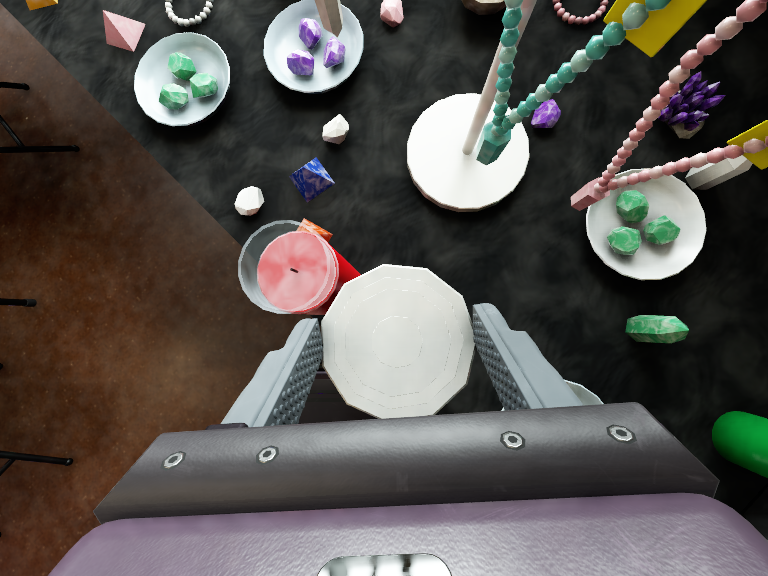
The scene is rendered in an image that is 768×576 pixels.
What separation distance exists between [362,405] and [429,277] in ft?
0.235

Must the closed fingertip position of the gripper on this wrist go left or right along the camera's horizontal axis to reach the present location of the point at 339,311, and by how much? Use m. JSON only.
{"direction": "left", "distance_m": 0.029}

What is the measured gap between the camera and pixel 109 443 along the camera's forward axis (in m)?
1.170

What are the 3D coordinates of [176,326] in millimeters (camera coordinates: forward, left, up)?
(1194, 767, -142)

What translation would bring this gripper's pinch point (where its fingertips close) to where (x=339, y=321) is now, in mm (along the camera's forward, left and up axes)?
(1, 29, 4)

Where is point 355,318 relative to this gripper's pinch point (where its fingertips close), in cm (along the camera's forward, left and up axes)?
(0.1, 2.0, 0.5)

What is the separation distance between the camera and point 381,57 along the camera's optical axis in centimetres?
43.2

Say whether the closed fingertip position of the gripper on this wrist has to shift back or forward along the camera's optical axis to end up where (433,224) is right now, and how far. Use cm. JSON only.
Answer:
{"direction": "forward", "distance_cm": 24.4}

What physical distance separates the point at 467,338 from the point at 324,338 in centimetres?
7.1

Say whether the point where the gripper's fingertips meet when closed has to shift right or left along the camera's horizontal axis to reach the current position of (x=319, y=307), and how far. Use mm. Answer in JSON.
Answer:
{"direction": "left", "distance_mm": 50}

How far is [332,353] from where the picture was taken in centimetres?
16.3

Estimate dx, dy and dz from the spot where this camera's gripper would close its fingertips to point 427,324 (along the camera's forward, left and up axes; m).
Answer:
(-0.002, -0.016, 0.002)

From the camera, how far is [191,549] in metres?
0.051

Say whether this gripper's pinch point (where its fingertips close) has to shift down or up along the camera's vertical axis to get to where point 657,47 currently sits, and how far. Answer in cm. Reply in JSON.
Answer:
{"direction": "up", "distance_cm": 8.0}

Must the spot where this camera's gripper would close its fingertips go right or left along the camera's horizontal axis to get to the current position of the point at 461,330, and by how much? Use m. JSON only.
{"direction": "right", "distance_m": 0.032}

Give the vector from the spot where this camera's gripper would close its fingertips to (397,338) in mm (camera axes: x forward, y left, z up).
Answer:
(-2, -1, -5)

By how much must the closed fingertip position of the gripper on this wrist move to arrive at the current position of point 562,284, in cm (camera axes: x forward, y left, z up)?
(22.8, -21.0, 2.5)

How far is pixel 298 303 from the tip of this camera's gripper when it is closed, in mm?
87

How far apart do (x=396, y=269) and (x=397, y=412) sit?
7.1 centimetres

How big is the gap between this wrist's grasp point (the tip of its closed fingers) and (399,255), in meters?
0.252
